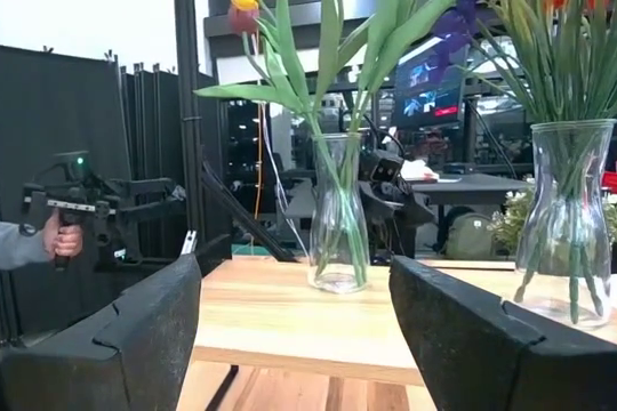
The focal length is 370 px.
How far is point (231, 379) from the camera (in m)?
0.454
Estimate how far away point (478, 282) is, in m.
0.347
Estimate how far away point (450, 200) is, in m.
1.139
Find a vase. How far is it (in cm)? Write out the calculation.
Position in the image: (339, 235)
Endpoints: (339, 134), (339, 292)
Span in pixels = 292 - 134 = 158 px
Physical span ≈ 14.2 cm
Depth = focal length × physical span / span in pixels = 370 × 14.2 / 158 = 33.3 cm
